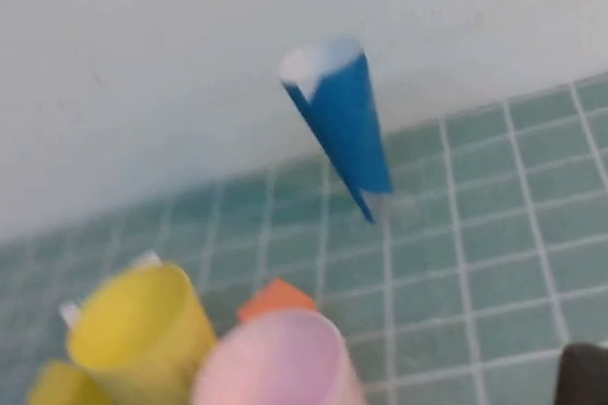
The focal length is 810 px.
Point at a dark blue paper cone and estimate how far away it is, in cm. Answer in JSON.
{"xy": [324, 77], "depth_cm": 49.8}
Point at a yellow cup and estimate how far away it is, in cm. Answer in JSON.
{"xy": [141, 334], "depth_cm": 50.1}
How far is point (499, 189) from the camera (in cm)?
56.0
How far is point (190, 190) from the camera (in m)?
0.709
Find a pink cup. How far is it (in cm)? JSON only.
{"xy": [280, 404], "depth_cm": 43.3}
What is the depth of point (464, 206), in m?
0.560
